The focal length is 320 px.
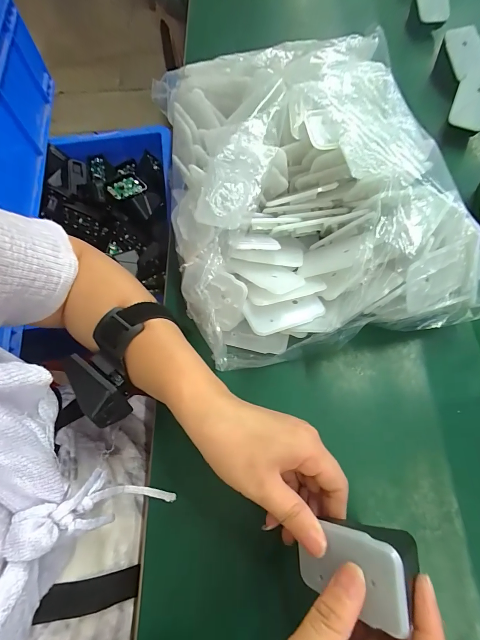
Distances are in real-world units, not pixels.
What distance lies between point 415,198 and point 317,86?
0.127 m

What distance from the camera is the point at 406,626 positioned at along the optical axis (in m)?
0.136

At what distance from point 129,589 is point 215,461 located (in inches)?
6.38

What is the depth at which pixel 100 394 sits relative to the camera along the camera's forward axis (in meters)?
0.236

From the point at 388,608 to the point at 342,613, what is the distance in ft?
0.076

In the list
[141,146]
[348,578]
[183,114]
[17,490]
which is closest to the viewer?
[348,578]

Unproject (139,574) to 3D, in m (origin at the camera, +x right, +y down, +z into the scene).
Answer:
(-0.087, 0.222, 0.256)

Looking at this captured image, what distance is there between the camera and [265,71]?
0.970 ft

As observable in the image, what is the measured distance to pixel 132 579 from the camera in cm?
25.0

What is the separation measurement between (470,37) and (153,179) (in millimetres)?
501

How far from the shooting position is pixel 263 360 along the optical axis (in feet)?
0.957

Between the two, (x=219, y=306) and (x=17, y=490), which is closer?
(x=17, y=490)

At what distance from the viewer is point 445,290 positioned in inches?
9.84

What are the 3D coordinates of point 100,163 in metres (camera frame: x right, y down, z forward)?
(-0.255, -0.283, 0.624)

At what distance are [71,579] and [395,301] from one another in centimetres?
32.9

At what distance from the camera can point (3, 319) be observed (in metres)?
0.232

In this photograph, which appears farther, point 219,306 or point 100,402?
point 219,306

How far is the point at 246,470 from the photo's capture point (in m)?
0.184

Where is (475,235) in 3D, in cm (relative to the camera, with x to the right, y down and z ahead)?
(17.6, -6.2, 23.6)

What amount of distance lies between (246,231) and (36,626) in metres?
0.358

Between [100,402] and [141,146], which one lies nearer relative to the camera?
[100,402]

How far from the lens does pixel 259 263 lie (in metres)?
0.296

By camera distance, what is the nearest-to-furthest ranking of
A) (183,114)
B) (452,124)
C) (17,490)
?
(17,490), (183,114), (452,124)
